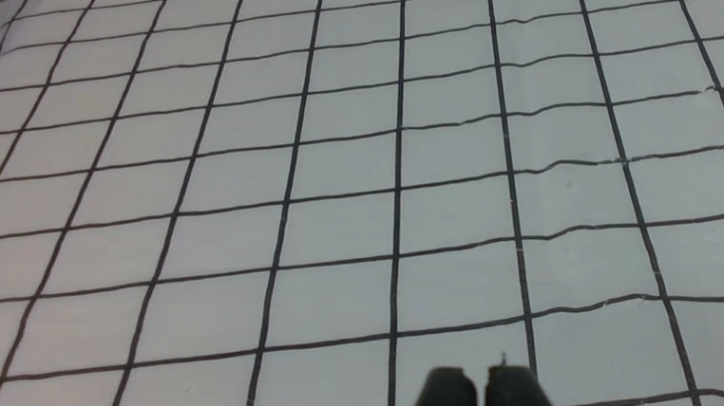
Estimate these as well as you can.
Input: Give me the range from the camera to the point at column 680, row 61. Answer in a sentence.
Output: From the viewpoint of this photo, the point at column 680, row 61 is 35.7 centimetres away.
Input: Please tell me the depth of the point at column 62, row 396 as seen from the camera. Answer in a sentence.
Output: The point at column 62, row 396 lies at roughly 29.2 centimetres from the camera.
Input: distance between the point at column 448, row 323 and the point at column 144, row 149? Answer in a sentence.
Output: A straight line from the point at column 448, row 323 to the point at column 144, row 149 would be 17.5 centimetres long.
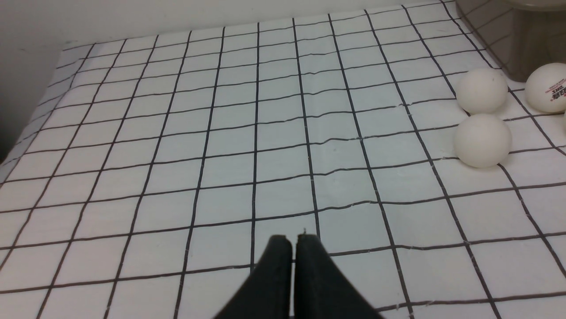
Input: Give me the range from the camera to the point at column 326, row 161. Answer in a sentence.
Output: From the viewpoint of this photo, the point at column 326, row 161 is 31.4 centimetres away.
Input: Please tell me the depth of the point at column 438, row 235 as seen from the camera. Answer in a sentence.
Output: The point at column 438, row 235 lies at roughly 25.2 centimetres from the camera.
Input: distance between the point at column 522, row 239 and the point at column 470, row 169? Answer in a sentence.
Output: A straight line from the point at column 522, row 239 to the point at column 470, row 169 would be 6.1 centimetres long.
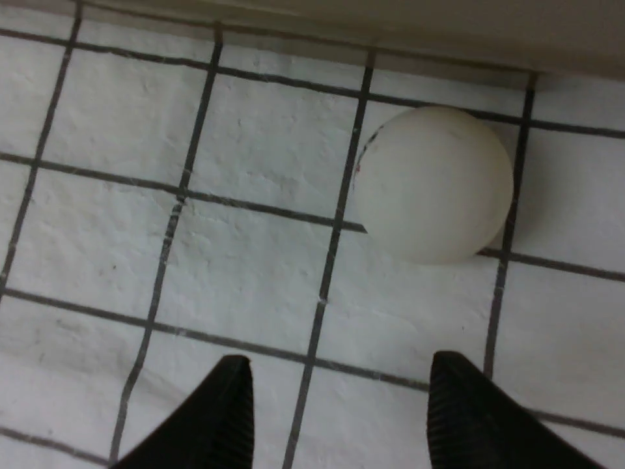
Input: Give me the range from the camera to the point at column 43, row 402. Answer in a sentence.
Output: From the viewpoint of this photo, the point at column 43, row 402 is 17.0 centimetres away.
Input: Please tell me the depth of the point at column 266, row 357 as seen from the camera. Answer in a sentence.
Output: The point at column 266, row 357 lies at roughly 16.7 centimetres from the camera.
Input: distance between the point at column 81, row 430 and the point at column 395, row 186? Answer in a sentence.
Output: A straight line from the point at column 81, row 430 to the point at column 395, row 186 would be 11.2 centimetres long.
